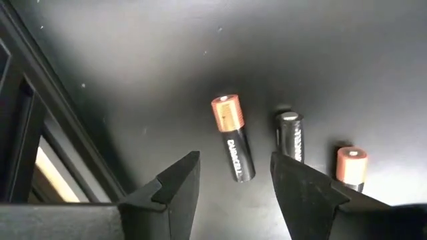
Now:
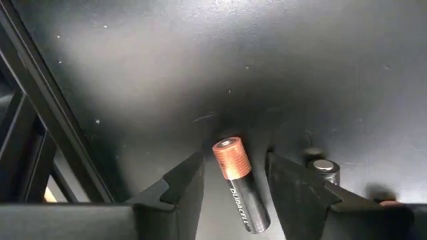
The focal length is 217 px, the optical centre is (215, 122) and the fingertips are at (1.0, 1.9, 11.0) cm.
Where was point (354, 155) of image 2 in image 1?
[317, 109]
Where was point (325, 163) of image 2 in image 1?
[292, 113]
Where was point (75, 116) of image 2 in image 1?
[62, 83]
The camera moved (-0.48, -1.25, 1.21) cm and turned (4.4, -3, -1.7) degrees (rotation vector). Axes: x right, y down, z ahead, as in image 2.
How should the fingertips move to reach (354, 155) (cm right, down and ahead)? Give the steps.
Same point in image 1: (317, 109)
Lens distortion: small
Corrected for the turn = (317, 109) rotated by (-4.4, 3, 1.7) degrees = (331, 129)
Shift in y = 129 - 155 = -26 px
Pixels from centre = 129 - 122 = 7 px
Depth = (focal length * move down - pixels from centre * move ahead) / shift = (217 * (-1.25) - 7 * 1.21) / (-26) = (-271.25 - 8.47) / (-26) = -279.72 / (-26) = 10.8 cm
Right of the camera = (x - centre x) * depth / focal length = (354 - 215) * 10.8 / 217 = 6.9 cm
Down from the camera = (y - centre y) * depth / focal length = (155 - 122) * 10.8 / 217 = 1.6 cm
From the fingertips = (right, down, depth) - fingertips = (6.9, 1.6, 10.8) - (1.0, 1.9, 11.0) = (5.9, -0.3, -0.2) cm
Between the fingers? no
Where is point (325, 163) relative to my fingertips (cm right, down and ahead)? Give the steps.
Same point in image 1: (292, 113)
Lens distortion: small
Corrected for the turn = (292, 113) rotated by (-4.4, 3, 1.7) degrees = (305, 132)
Shift in y = 132 - 163 = -31 px
Pixels from centre = 132 - 122 = 10 px
Depth = (focal length * move down - pixels from centre * move ahead) / shift = (217 * (-1.25) - 10 * 1.21) / (-31) = (-271.25 - 12.1) / (-31) = -283.35 / (-31) = 9.1 cm
Right of the camera = (x - centre x) * depth / focal length = (325 - 215) * 9.1 / 217 = 4.6 cm
Down from the camera = (y - centre y) * depth / focal length = (163 - 122) * 9.1 / 217 = 1.7 cm
From the fingertips = (right, down, depth) - fingertips = (4.6, 1.7, 9.1) - (1.0, 1.9, 11.0) = (3.6, -0.2, -1.9) cm
Between the fingers? maybe
